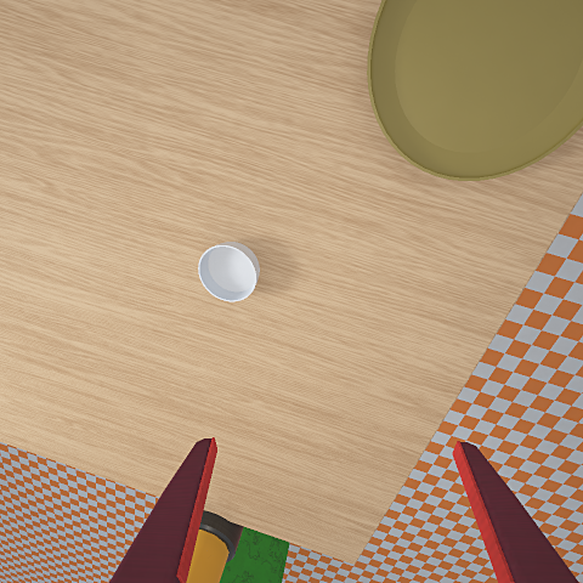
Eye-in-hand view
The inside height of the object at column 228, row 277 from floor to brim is 1.3 centimeters.
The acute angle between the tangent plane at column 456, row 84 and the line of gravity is 90 degrees.
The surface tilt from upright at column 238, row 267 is 90 degrees.
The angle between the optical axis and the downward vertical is 28 degrees.
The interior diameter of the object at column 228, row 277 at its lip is 4.8 centimeters.
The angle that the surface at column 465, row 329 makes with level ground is 0 degrees.
